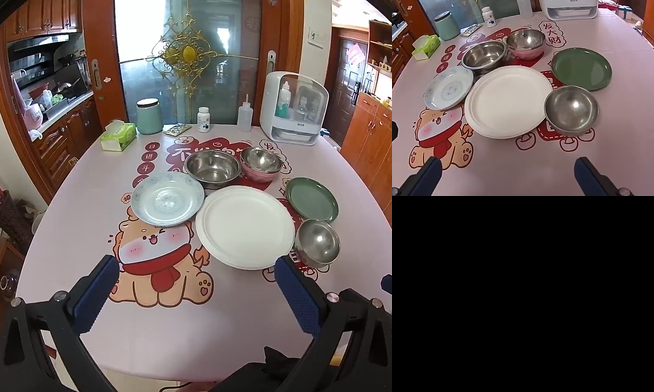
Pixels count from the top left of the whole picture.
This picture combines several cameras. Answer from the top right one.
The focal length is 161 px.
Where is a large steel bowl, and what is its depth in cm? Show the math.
Pixel: (485, 57)
Endpoints: (464, 67), (507, 46)
Size in pixels = √((507 − 464)² + (67 − 46)²) = 48 px
Real size ≈ 15.1 cm
Depth = focal length × real size / size in pixels = 161 × 15.1 / 48 = 50.6 cm
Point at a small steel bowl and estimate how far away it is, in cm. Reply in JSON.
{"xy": [571, 109], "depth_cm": 31.6}
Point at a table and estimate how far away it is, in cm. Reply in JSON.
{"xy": [638, 114], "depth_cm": 29.8}
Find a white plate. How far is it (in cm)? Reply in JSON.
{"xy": [509, 101], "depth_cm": 41.1}
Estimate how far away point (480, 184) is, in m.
0.31
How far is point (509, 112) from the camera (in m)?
0.39
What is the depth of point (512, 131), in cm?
34.2
